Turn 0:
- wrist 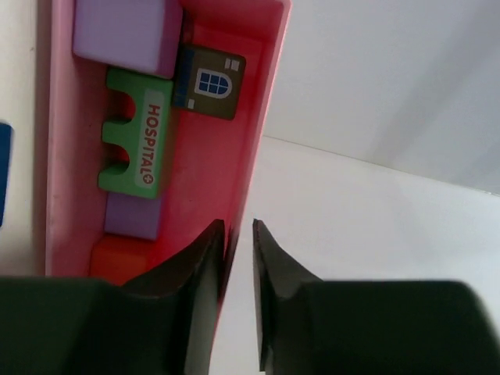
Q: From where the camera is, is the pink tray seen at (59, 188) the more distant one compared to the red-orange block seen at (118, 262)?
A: No.
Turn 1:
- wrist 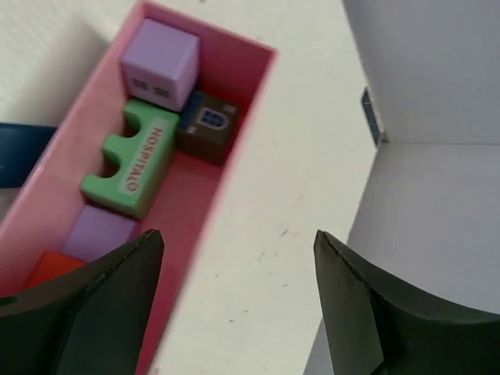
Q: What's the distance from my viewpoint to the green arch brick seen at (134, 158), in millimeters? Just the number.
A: 185
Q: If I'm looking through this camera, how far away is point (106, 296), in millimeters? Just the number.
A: 95
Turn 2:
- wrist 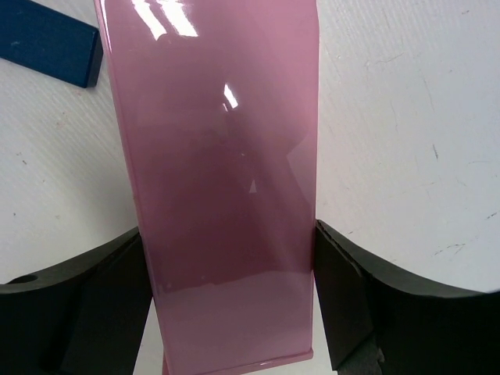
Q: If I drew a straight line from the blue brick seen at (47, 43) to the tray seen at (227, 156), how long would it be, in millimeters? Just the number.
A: 110
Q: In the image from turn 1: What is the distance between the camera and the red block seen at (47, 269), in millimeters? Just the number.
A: 161
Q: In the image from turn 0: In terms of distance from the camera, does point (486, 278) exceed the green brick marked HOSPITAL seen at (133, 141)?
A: Yes.
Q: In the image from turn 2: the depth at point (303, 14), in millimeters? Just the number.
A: 106
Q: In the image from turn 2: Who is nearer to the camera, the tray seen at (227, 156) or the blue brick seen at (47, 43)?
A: tray
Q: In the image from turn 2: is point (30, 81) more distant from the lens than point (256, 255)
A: Yes.
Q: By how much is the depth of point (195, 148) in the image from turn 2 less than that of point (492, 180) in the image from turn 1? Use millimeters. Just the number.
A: 430
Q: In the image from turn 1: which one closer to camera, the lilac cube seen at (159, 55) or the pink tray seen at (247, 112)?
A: lilac cube
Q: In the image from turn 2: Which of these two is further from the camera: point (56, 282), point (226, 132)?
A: point (226, 132)
